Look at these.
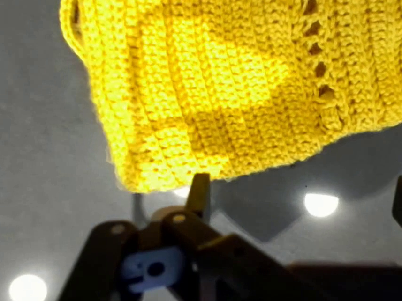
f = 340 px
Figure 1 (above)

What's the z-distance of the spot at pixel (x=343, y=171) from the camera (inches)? Approx. 11.4 inches.
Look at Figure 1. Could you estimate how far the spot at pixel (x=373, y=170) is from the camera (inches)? Approx. 11.4 inches.
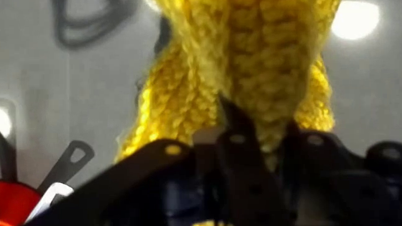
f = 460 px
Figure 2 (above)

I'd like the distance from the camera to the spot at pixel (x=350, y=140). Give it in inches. Approx. 13.6 inches.
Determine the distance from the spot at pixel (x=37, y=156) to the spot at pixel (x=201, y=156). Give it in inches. Approx. 10.3 inches.
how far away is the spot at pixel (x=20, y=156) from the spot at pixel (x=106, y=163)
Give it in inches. Approx. 2.7 inches.
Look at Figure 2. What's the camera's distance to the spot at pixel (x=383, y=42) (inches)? Approx. 12.2 inches.
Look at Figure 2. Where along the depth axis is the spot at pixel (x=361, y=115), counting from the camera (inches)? Approx. 13.2 inches.
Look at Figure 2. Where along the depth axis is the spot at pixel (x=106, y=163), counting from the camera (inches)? Approx. 14.1 inches.
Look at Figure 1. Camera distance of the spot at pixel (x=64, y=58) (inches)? Approx. 11.2 inches.
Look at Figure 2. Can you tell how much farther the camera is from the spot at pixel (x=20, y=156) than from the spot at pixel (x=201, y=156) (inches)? Approx. 9.0 inches.
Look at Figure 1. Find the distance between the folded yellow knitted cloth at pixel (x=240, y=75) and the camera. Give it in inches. Approx. 10.4 inches.
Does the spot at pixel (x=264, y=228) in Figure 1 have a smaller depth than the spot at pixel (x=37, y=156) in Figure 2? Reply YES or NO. YES.
